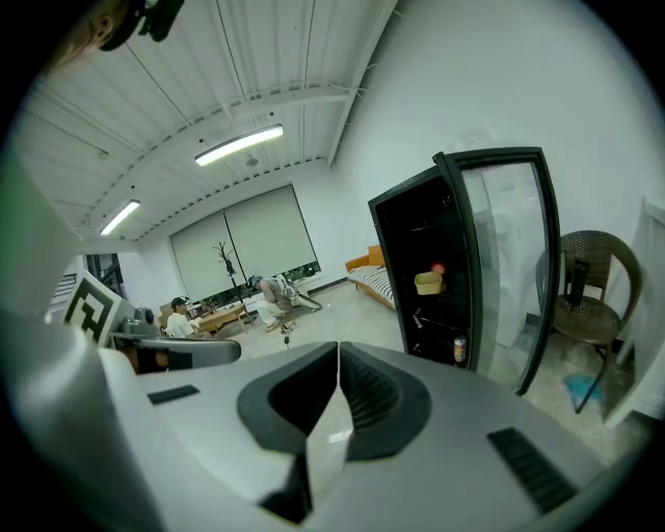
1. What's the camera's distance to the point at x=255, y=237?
roughly 3.36 m
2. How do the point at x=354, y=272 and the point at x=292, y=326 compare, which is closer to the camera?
the point at x=292, y=326
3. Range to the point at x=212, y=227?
roughly 3.13 m
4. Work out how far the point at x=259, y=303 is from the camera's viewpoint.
roughly 2.21 m
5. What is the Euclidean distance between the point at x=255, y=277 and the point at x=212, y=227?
roughly 2.17 m
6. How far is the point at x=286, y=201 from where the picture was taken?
roughly 3.41 m
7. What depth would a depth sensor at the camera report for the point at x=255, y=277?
roughly 2.34 m
